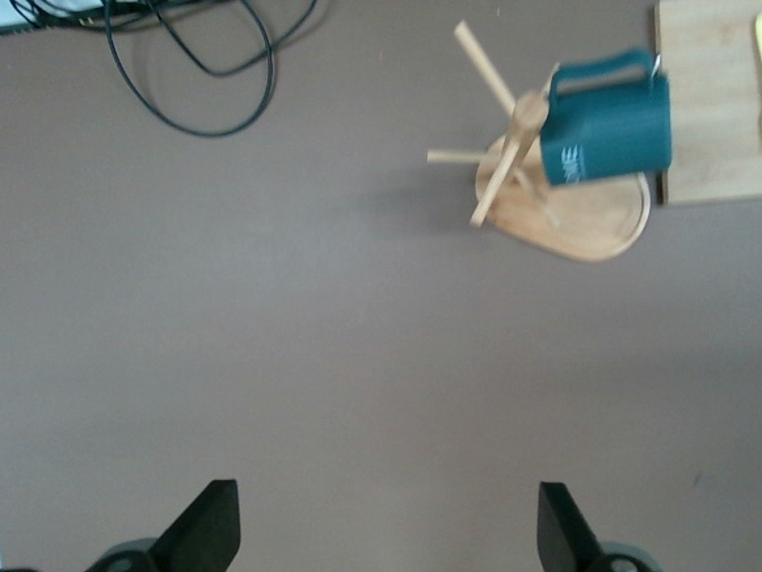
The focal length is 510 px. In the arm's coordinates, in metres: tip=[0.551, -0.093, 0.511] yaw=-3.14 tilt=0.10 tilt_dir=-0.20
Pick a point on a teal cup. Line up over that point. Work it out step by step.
Teal cup: at (606, 130)
Going straight down, the gripper lands at: (452, 340)
Offset right in the image ≈ 0.133 m
Offset up in the image ≈ 0.191 m
Image right, in the arm's axes = (cos(yaw), sin(yaw)) = (cos(-3.14), sin(-3.14)) = (-1.000, -0.002)
Image up, in the arm's axes = (-sin(yaw), cos(yaw)) = (0.002, -1.000)
Move = offset right × image right + offset up × image up = 0.133 × (-1.000, -0.002) + 0.191 × (0.002, -1.000) = (-0.133, -0.191) m
Goal = tip + move = (0.551, -0.093) + (-0.133, -0.191) = (0.418, -0.284) m
Distance to move = √((-0.133)² + (-0.191)²) = 0.233 m
Lined up to begin with (within 0.02 m)? 0.233 ≥ 0.02, so no
